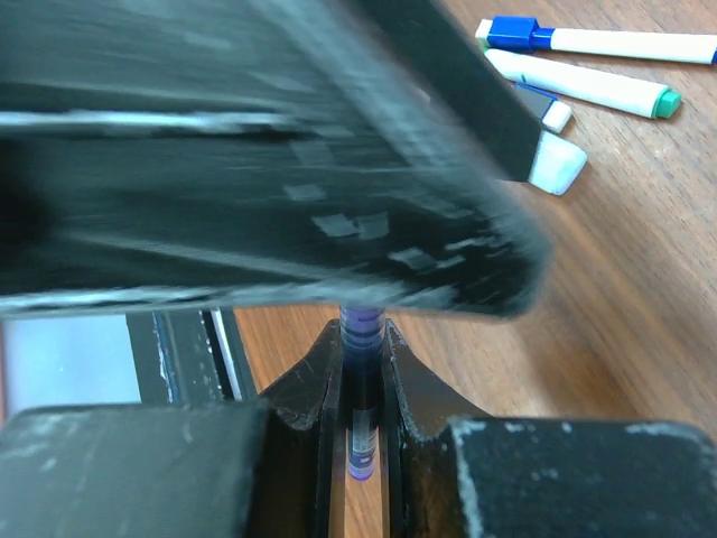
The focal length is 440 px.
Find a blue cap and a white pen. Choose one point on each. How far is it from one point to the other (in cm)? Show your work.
Blue cap: pixel (519, 34), depth ≈ 21.5 cm
White pen: pixel (643, 98), depth ≈ 18.4 cm
Offset across the image ≈ 6.1 cm
Depth offset = 21.5 - 18.4 = 3.1 cm
Straight-line distance = sqrt(offset across the image^2 + depth offset^2) = sqrt(6.1^2 + 3.1^2) = 6.8 cm
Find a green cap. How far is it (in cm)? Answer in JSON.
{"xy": [668, 101], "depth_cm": 17.8}
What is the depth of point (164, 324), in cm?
39.6
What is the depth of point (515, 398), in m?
0.213
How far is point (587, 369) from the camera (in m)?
0.195
